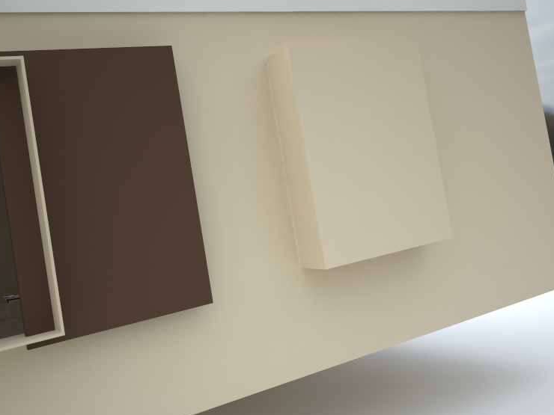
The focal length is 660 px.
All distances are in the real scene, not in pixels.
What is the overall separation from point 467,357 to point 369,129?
3204 millimetres

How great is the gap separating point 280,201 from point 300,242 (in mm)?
285

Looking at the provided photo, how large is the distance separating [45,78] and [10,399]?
1607mm

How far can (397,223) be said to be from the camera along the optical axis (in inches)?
168

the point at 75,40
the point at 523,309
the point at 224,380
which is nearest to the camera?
the point at 75,40

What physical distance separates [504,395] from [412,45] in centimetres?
283

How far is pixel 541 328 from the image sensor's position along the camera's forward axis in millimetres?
7026

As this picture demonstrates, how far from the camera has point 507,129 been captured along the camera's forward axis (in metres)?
5.26

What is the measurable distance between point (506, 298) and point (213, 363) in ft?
8.04

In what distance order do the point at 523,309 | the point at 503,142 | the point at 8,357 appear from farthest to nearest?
the point at 523,309
the point at 503,142
the point at 8,357

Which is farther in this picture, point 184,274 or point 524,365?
point 524,365

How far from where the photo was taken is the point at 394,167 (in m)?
4.28

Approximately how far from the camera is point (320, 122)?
401 cm

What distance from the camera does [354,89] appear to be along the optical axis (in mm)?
4159

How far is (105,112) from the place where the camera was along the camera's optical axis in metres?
3.49

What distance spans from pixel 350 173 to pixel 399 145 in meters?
0.45

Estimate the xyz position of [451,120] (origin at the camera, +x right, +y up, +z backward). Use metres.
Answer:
(1.31, 0.66, -4.95)

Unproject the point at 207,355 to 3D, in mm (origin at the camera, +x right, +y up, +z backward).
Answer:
(-399, -841, -3850)

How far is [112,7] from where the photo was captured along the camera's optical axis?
3.66 meters

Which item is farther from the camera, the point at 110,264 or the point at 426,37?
the point at 426,37

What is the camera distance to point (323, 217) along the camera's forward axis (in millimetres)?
3974

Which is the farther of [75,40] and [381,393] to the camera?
[381,393]

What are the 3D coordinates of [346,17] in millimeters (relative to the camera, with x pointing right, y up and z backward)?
(486, 1316, -4514)
